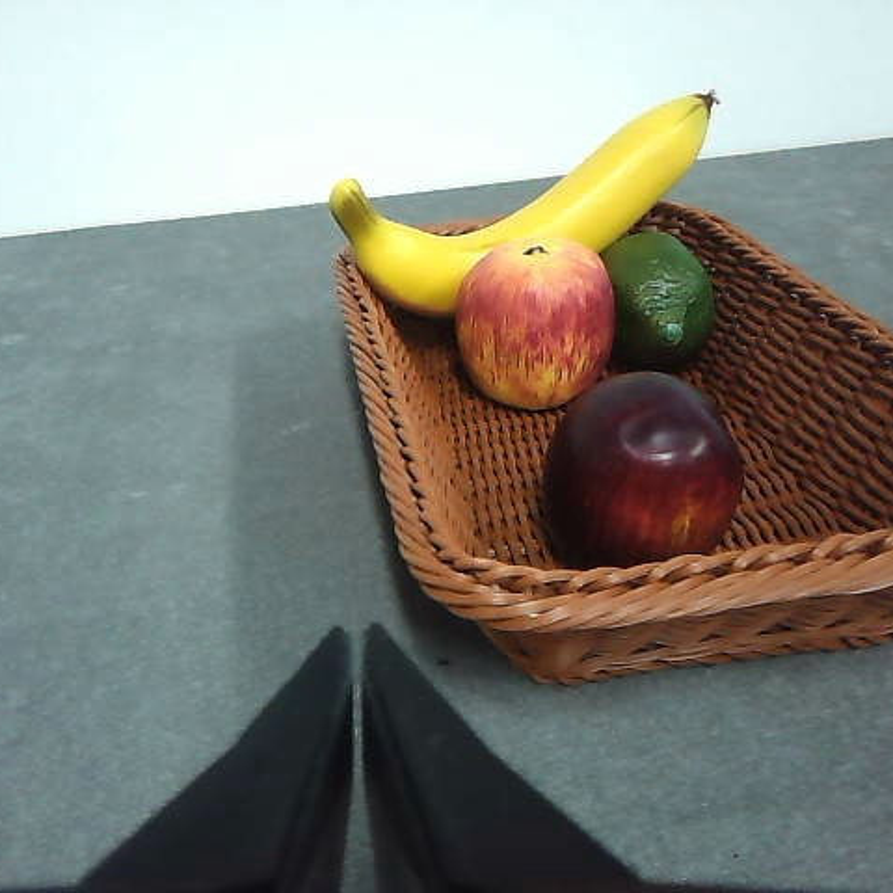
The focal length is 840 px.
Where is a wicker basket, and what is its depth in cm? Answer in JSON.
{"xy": [679, 596], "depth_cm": 20.8}
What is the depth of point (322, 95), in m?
0.661
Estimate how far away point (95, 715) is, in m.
0.266
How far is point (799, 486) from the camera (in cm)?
32.3
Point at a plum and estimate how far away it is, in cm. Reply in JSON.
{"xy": [646, 467], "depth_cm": 25.8}
